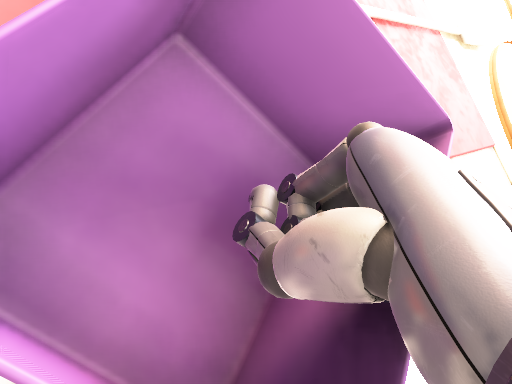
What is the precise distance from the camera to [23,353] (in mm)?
97

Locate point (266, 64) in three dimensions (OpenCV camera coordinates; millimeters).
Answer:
(8, -93, 251)

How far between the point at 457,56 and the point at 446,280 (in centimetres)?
67.9

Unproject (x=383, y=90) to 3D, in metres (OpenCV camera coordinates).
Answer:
(0.083, -0.066, 0.226)

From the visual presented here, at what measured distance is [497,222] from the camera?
0.267 ft

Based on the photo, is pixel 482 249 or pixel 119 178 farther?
pixel 119 178

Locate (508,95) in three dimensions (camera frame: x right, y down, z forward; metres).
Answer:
(0.473, -0.181, 0.647)

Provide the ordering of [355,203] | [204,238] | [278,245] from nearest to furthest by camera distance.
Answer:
1. [278,245]
2. [355,203]
3. [204,238]

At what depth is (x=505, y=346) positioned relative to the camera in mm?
62

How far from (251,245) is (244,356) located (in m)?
0.110

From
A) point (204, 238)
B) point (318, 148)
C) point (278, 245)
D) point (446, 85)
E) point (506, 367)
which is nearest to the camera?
point (506, 367)

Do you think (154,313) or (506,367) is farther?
(154,313)

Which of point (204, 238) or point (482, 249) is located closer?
point (482, 249)

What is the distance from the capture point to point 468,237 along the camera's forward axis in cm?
7.7

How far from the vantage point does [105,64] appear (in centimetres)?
17.8

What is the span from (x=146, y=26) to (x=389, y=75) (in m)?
0.147

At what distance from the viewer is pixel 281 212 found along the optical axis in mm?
276

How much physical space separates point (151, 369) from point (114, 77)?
6.86 inches

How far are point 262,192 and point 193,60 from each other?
0.486 feet

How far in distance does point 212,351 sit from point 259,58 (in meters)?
0.202

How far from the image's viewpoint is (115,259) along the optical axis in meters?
0.199

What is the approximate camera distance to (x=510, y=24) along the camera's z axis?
892 mm

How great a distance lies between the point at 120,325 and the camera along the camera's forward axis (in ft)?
0.629
